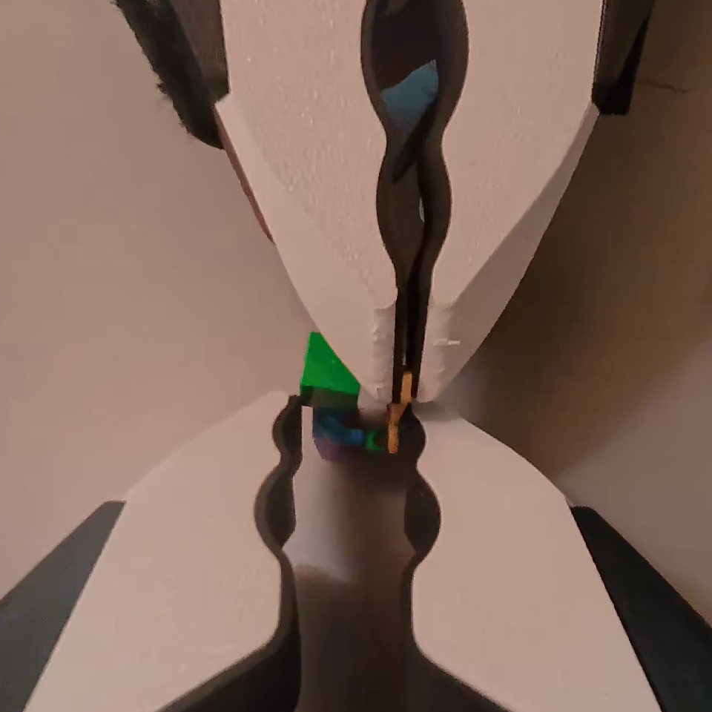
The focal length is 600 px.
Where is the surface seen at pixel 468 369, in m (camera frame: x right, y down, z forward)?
(0.029, 0.006, 0.157)

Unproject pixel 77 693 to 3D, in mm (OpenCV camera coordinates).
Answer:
(-30, 37, 60)

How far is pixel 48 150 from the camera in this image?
0.770ft

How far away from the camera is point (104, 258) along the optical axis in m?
0.205

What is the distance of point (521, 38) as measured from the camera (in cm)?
10.1

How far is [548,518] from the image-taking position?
8.9 cm

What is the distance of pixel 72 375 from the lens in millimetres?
186

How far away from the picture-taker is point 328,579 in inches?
5.50

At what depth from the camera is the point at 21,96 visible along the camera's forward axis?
0.828 ft

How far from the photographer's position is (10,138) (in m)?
0.243

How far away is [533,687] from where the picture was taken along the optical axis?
6.2cm
